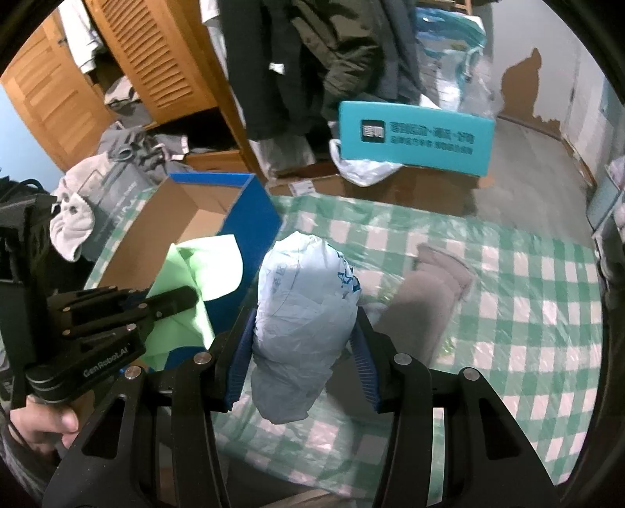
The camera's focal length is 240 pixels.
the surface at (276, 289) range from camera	0.10 m
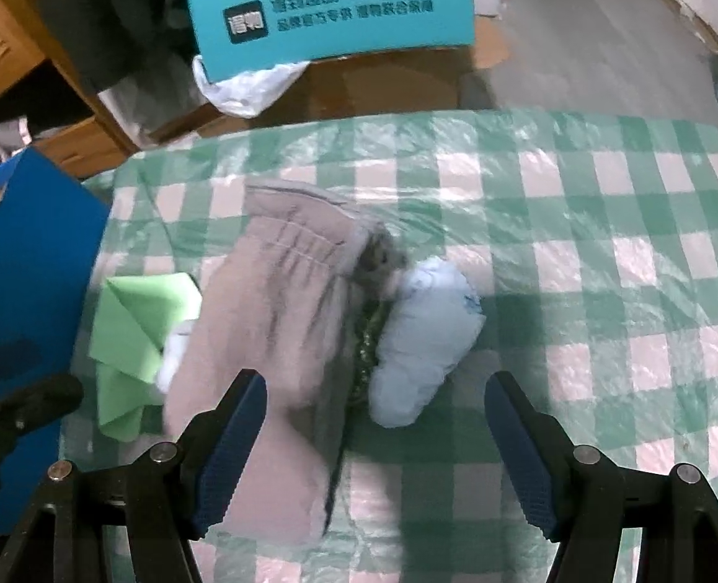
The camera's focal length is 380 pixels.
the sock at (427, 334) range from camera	0.20 m
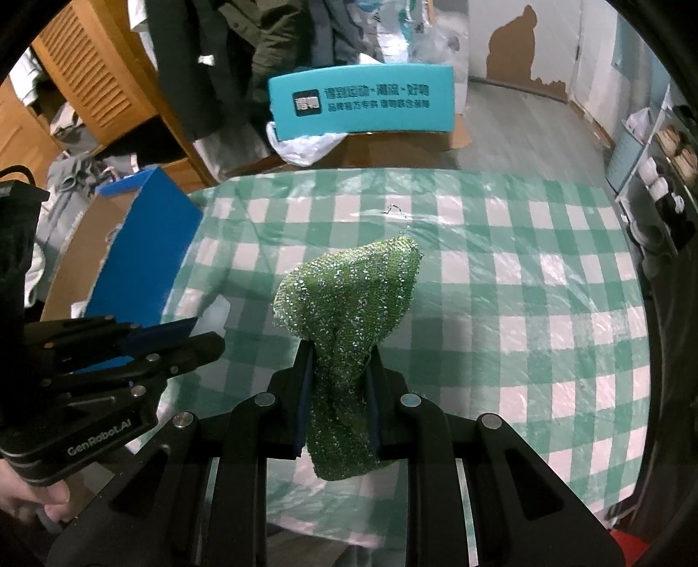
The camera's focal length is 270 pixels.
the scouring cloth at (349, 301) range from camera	0.11 m
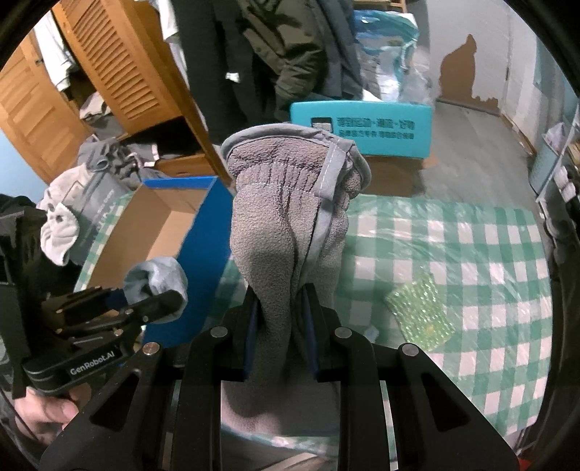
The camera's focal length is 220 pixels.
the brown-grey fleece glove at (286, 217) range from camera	0.11 m
